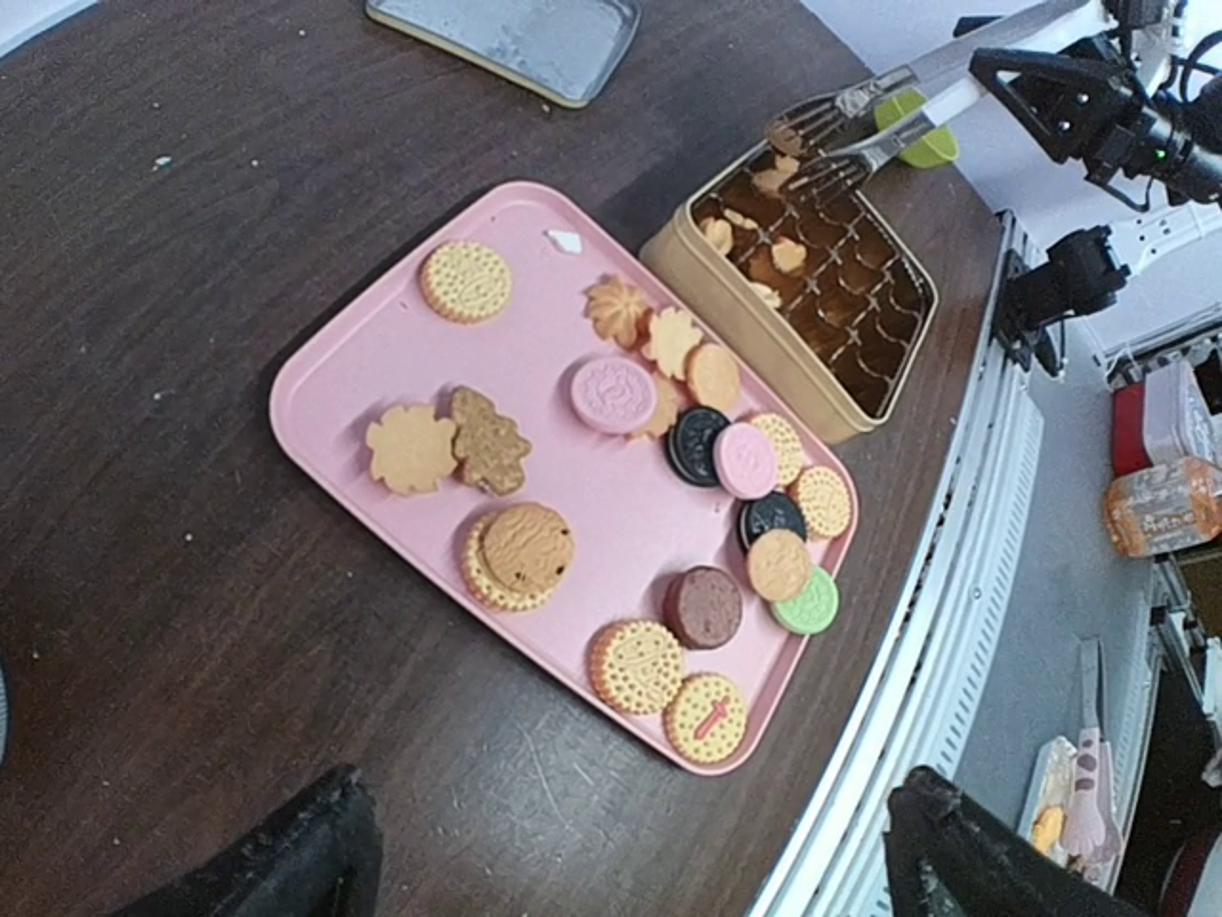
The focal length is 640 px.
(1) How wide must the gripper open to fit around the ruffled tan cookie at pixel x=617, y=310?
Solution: Roughly 3.5 cm
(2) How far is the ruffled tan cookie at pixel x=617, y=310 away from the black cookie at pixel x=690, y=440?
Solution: Roughly 8.5 cm
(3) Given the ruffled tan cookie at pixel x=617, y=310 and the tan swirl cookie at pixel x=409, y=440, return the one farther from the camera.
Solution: The ruffled tan cookie
